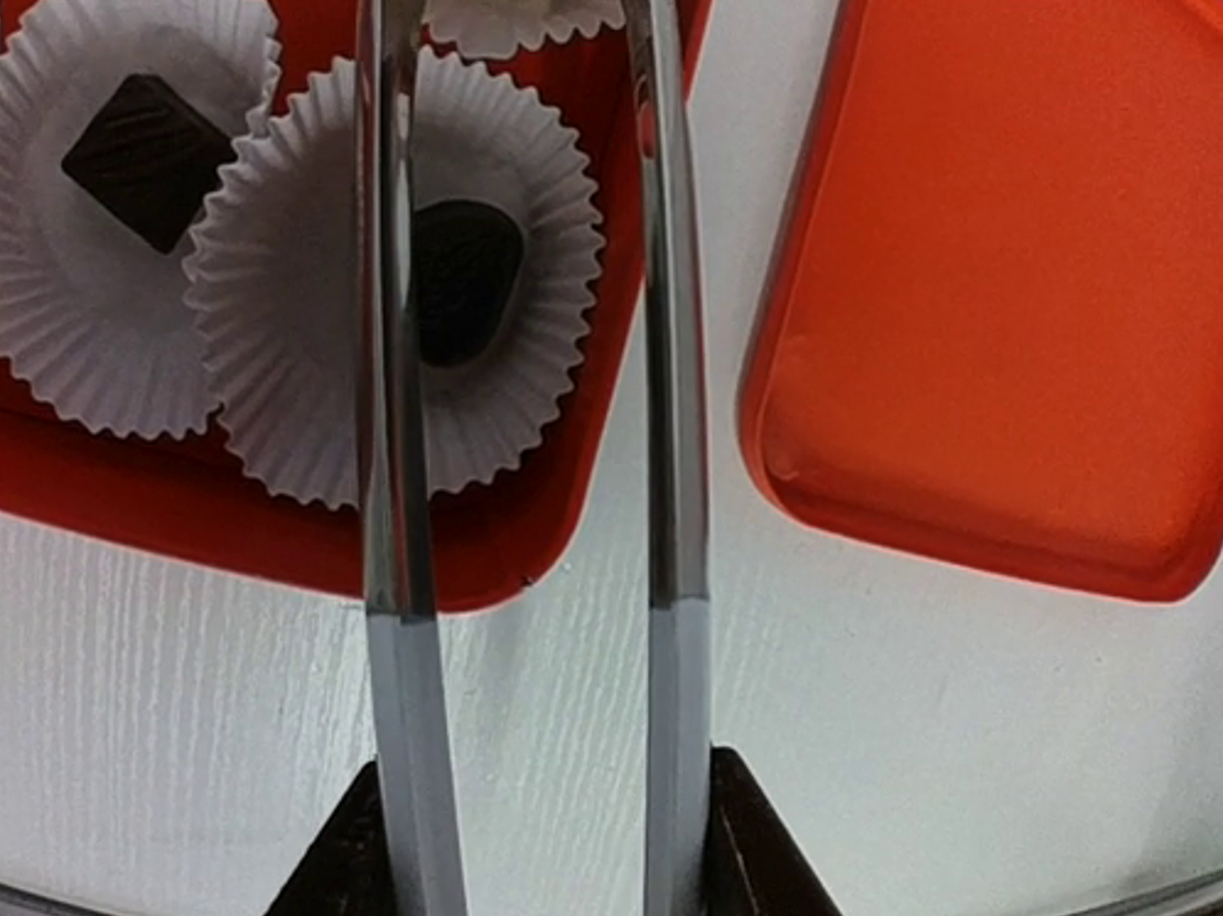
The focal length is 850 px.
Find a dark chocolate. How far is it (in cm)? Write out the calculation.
Location: (465, 241)
Endpoints: (469, 202), (469, 359)
Size in pixels = 359 − 202 = 157 px
Real size ≈ 3.0 cm
Distance = focal length × real size / size in pixels = 850 × 3.0 / 157 = 16.2 cm
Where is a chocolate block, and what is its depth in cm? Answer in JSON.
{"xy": [151, 155], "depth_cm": 14.2}
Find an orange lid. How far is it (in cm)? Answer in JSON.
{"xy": [1022, 327], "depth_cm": 19.5}
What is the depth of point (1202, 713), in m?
0.237
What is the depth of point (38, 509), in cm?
10.6
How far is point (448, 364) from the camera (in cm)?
15.9
